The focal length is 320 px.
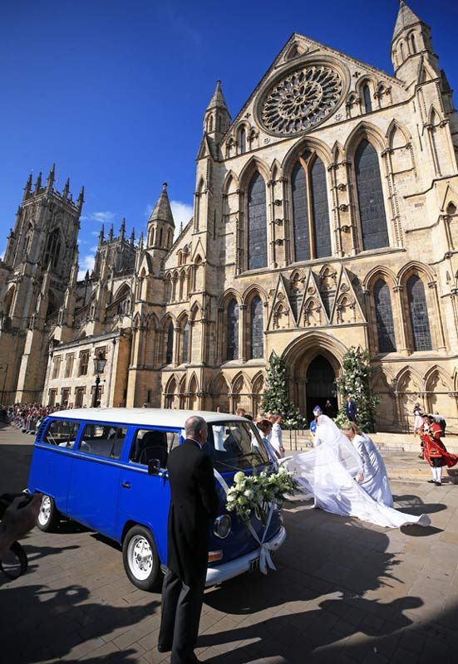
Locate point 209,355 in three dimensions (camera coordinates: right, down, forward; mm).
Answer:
(-1240, 1472, 19656)

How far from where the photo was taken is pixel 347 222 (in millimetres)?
18203

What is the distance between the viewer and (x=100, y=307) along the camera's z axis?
3334 cm

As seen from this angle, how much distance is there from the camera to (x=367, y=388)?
580 inches

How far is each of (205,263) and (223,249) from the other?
1891 millimetres

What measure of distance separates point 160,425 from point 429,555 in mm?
4268

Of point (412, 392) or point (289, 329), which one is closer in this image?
point (412, 392)

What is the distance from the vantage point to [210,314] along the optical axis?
2033 centimetres

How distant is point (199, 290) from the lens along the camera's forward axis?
66.9 feet

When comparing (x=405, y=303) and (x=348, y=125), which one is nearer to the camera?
(x=405, y=303)

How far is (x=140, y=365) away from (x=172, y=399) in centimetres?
311

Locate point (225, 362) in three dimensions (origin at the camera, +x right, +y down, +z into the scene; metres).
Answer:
(-0.21, 1.89, 19.72)

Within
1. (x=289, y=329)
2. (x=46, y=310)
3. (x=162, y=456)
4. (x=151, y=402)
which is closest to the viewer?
(x=162, y=456)

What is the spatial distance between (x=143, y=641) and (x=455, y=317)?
51.7 feet

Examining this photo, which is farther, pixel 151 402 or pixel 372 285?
pixel 151 402

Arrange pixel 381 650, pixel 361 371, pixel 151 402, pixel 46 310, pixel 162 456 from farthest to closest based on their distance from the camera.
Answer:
pixel 46 310 → pixel 151 402 → pixel 361 371 → pixel 162 456 → pixel 381 650

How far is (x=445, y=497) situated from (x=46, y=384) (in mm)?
33736

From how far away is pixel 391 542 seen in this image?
502 cm

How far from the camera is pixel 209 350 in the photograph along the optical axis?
1977cm

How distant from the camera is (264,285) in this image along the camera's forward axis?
19562 millimetres

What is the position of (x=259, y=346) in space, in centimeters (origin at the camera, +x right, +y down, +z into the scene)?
(188, 89, 1930)

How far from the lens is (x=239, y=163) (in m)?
22.6

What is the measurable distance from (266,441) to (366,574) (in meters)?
2.94
